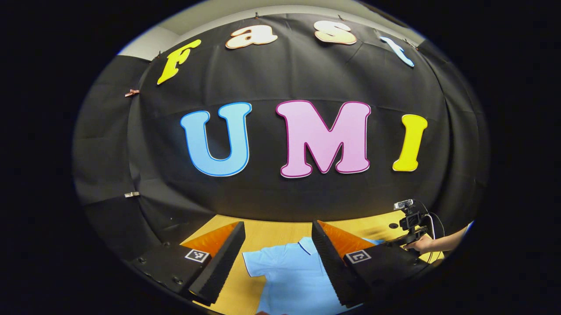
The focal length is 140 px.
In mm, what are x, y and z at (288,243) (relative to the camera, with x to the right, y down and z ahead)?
(21, 401, 503)

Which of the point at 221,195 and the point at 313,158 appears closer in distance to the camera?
the point at 313,158

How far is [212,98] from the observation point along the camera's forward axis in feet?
1.495

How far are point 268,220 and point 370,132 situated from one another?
0.665 metres

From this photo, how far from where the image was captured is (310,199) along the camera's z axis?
57.2 centimetres

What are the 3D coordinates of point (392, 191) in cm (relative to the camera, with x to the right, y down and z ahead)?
(54.6, 17.8, 53.3)

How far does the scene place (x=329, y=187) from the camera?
53.9cm

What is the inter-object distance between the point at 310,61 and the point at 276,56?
0.136 m

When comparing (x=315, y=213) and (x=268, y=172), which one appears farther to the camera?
(x=315, y=213)

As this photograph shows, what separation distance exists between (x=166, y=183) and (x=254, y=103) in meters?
0.702

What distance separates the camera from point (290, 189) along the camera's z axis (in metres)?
0.554

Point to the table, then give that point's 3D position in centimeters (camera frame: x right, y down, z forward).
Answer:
[271, 232], at (-5.5, 38.9, 59.8)

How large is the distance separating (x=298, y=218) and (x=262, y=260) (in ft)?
0.985

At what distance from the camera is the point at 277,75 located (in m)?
0.435

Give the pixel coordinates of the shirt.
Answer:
(289, 275)

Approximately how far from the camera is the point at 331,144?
0.479 m

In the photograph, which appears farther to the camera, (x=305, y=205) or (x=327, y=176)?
(x=305, y=205)

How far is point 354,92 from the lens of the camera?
16.90 inches

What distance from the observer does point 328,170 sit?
0.510m
